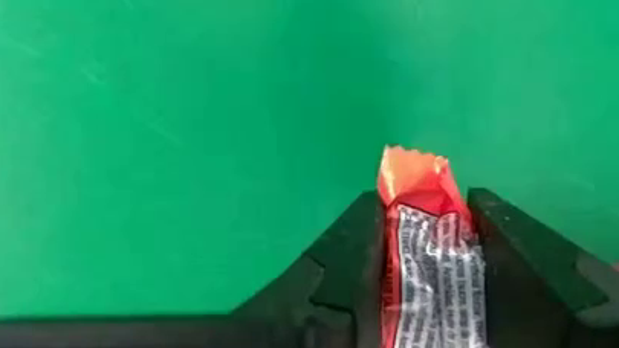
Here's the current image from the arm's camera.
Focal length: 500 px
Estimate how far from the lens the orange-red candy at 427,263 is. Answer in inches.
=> Close to 3.6 in.
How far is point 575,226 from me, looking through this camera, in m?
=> Roughly 0.172 m from the viewpoint.
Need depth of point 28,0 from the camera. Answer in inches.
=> 6.1 in from the camera.
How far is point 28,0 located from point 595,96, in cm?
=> I get 18.1 cm.
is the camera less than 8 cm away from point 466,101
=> nope
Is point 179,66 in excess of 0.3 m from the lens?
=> nope
